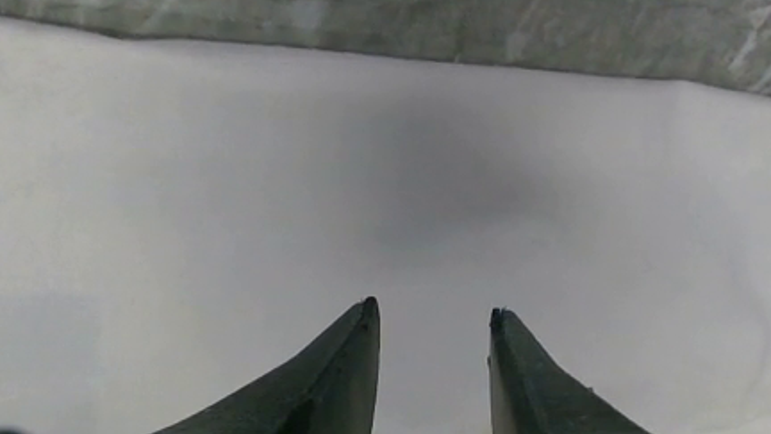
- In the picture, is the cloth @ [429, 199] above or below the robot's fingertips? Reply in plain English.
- The cloth @ [429, 199] appears above the robot's fingertips in the picture.
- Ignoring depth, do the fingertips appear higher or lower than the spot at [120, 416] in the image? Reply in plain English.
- The fingertips are higher in the image.
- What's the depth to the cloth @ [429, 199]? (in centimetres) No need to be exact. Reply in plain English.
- About 19 cm from the camera.
